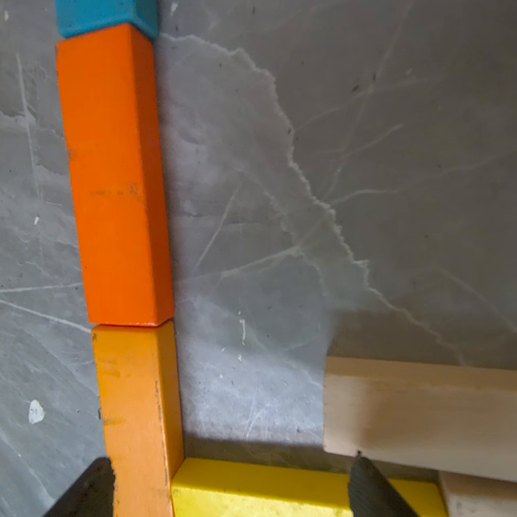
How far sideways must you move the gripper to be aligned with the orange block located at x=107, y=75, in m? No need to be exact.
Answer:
0.04 m to the left.
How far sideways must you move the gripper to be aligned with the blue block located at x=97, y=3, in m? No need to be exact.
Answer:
0.04 m to the left.
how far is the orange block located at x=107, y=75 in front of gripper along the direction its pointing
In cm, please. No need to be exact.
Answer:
6 cm.
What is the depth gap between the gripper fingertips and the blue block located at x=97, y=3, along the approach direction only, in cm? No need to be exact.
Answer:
7 cm.
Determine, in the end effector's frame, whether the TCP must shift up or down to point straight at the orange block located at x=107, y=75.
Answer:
Up.
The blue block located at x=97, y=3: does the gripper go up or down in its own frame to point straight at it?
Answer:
Up.
